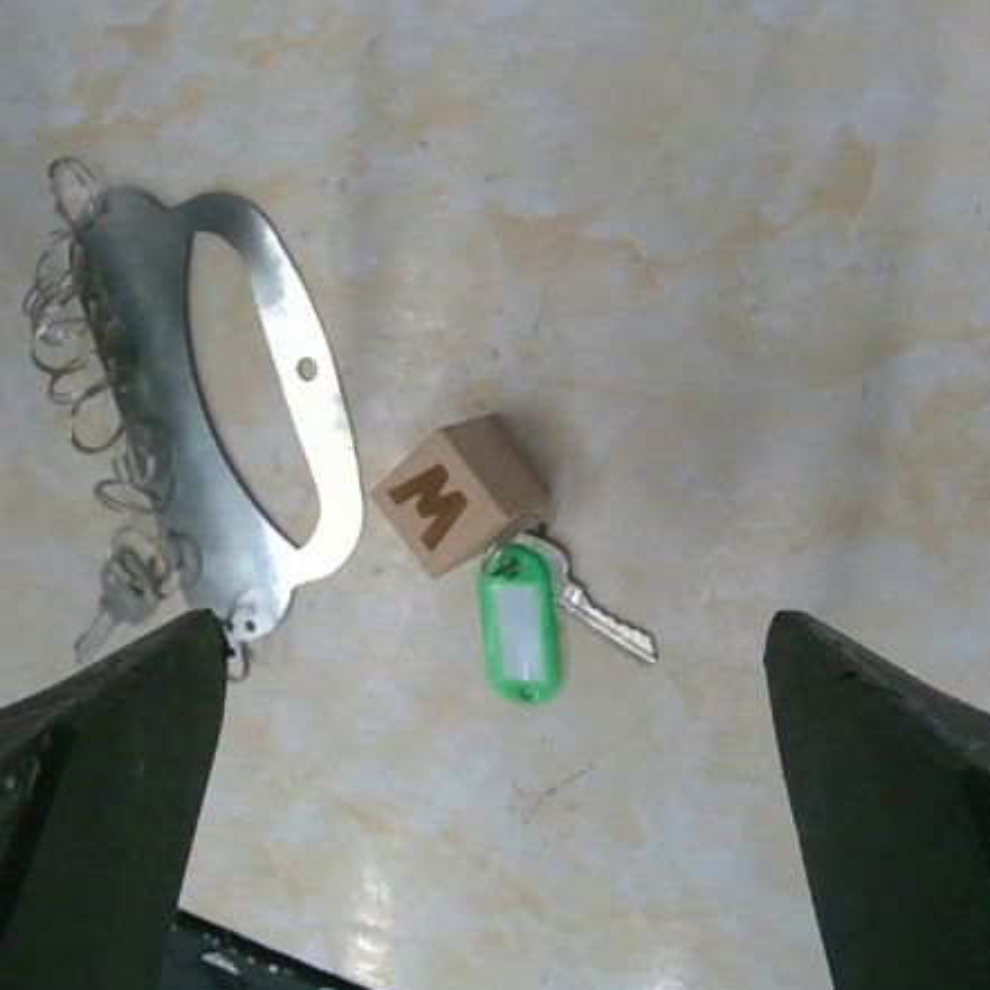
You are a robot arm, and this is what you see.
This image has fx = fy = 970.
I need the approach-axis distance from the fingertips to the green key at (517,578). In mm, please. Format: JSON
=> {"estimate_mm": 79}
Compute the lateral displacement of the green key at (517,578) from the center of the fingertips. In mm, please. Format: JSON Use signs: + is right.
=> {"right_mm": 3}
